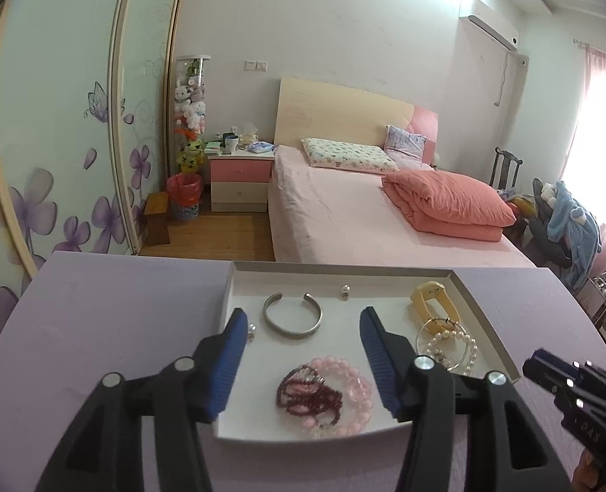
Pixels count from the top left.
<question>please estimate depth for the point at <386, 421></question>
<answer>around 19.4 cm</answer>
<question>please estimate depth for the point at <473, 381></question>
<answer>around 6.5 cm</answer>
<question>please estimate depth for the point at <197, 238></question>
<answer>around 160.9 cm</answer>
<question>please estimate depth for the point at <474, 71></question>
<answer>around 178.5 cm</answer>
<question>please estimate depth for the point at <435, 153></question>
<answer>around 224.9 cm</answer>
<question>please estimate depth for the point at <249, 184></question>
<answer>around 182.8 cm</answer>
